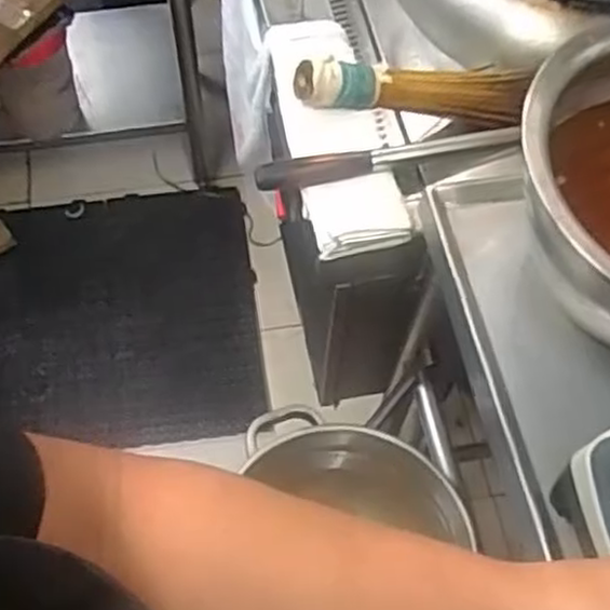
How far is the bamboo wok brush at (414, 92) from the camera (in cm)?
89.8
